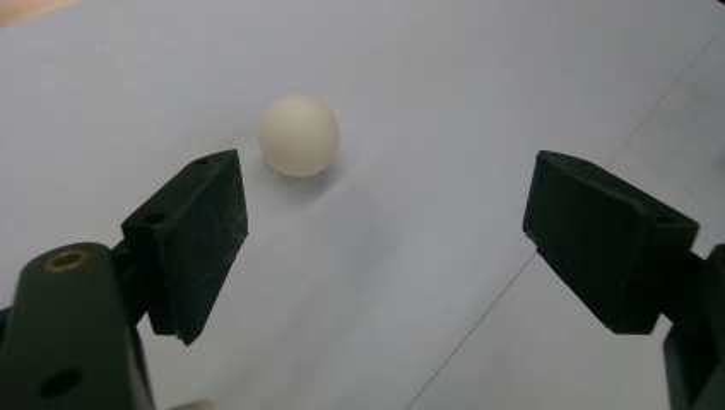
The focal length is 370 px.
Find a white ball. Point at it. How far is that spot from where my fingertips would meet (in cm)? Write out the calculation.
Where the fingertips would meet: pixel (378, 188), depth ≈ 10.8 cm
White ball: pixel (298, 127), depth ≈ 16.8 cm
Forward = object depth − fingertip depth = 16.8 − 10.8 = 6.0 cm
Right of the fingertips ≈ -3.4 cm
Down from the fingertips ≈ -3.1 cm
Distance = √(forward² + right² + down²) = √(6.0² + (-3.4)² + (-3.1)²) = 7.6 cm
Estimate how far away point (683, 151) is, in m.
0.249
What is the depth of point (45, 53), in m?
0.213
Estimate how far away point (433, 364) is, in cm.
16.0
